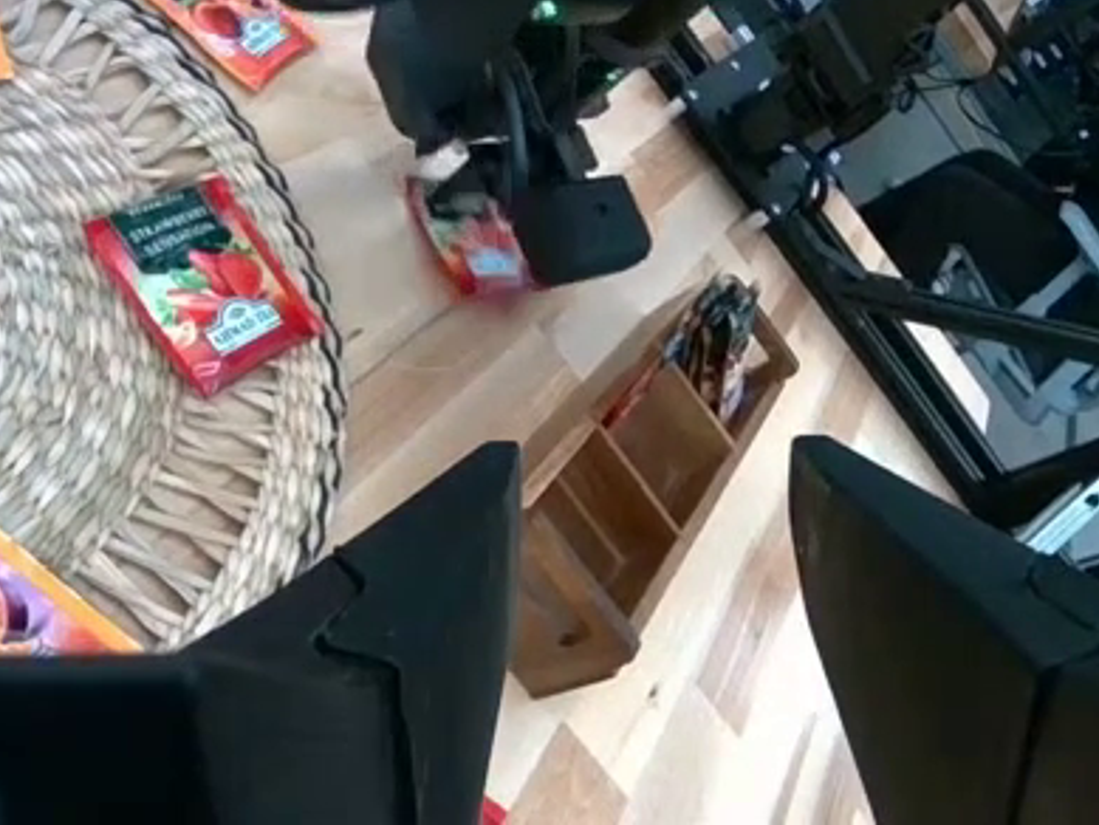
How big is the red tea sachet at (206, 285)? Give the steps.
Actual span ≈ 7.2 cm
Edges: (151, 202), (257, 362)
Apparent span = √((257 - 151)² + (362 - 202)²) = 192 px
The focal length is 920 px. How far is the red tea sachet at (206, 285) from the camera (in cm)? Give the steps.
Depth = focal length · actual span / apparent span = 920 · 7.2 / 192 = 34.5 cm
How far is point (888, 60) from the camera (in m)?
0.60
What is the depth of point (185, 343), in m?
0.33
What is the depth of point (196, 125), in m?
0.38
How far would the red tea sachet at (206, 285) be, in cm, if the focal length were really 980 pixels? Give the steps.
Depth = focal length · actual span / apparent span = 980 · 7.2 / 192 = 36.8 cm
